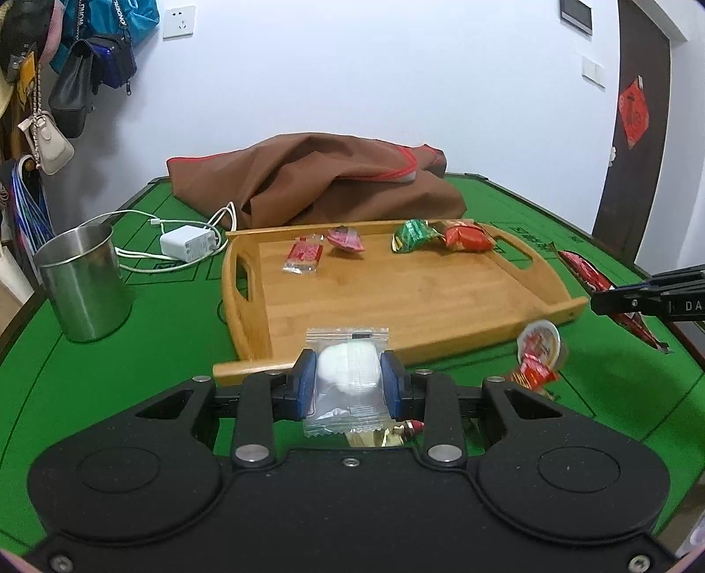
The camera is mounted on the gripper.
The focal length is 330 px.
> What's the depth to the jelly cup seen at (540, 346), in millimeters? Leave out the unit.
243
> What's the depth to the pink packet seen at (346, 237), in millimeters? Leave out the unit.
392
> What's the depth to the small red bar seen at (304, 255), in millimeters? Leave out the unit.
381
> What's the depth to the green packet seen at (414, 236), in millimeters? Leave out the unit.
420
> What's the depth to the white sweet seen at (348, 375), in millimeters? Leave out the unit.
138
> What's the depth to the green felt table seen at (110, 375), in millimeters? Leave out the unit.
214
